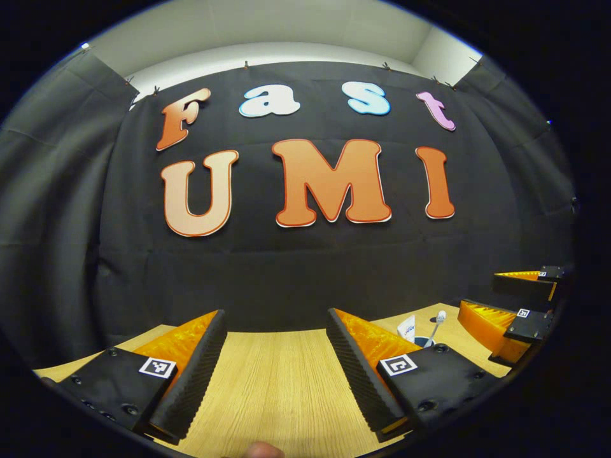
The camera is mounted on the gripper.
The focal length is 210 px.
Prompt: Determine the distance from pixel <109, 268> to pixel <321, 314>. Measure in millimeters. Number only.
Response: 743

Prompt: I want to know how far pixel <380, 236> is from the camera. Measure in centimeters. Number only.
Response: 53.9

